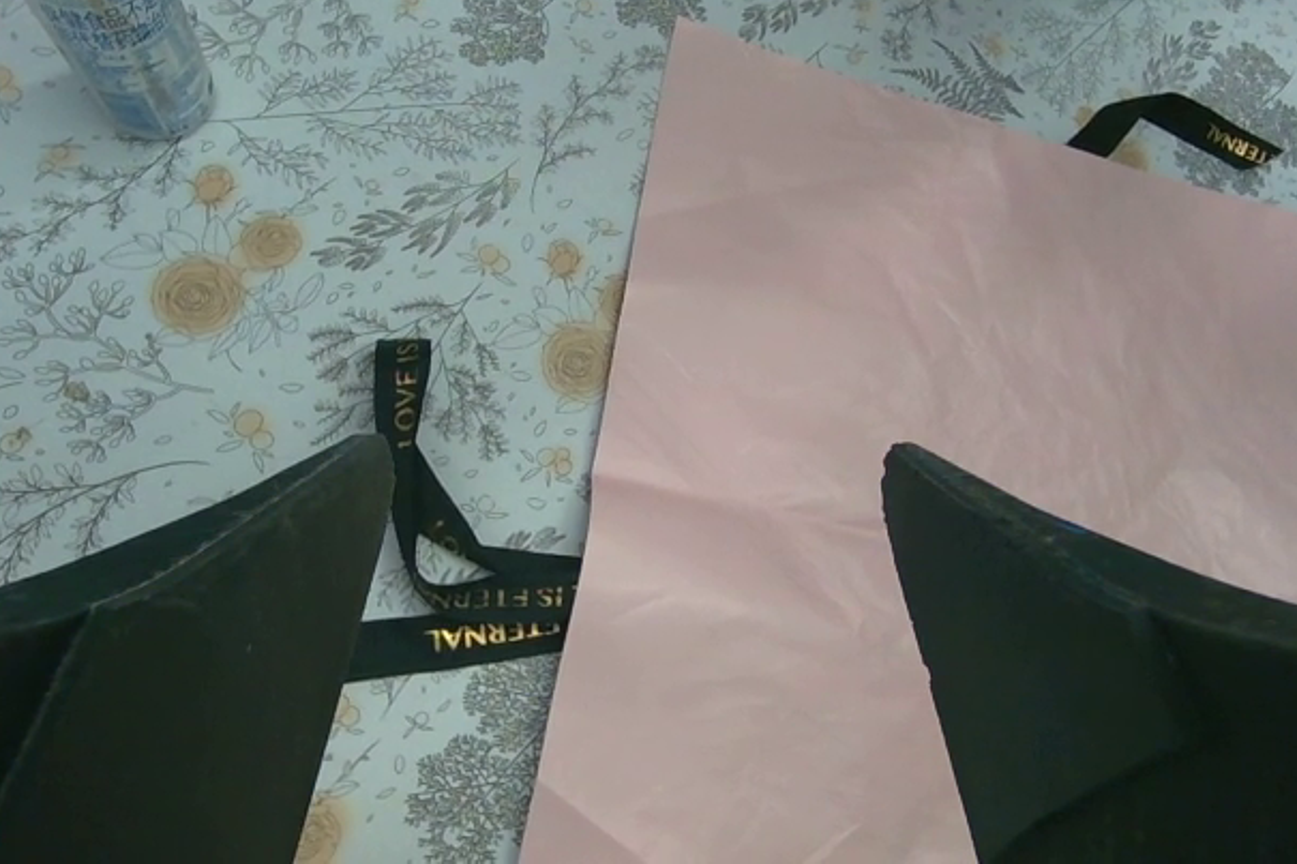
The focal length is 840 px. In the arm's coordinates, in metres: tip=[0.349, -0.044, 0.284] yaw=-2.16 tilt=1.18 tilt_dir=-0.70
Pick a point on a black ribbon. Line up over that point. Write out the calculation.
Black ribbon: at (502, 616)
Where the gripper would land: (495, 552)
Gap right in the image ≈ 0.002 m
Gap up in the image ≈ -0.029 m
Image right, in the arm's axes = (cos(yaw), sin(yaw)) = (cos(-2.16), sin(-2.16)) = (-0.556, -0.831)
Image up, in the arm's axes = (-sin(yaw), cos(yaw)) = (0.831, -0.556)
Move = gap right × image right + gap up × image up = 0.002 × (-0.556, -0.831) + (-0.029) × (0.831, -0.556) = (-0.025, 0.014) m
Target = tip + move = (0.349, -0.044) + (-0.025, 0.014) = (0.324, -0.030) m
Distance to move = √((-0.025)² + 0.014²) = 0.029 m
Lined up to begin with (within 0.02 m)? 0.029 ≥ 0.02, so no
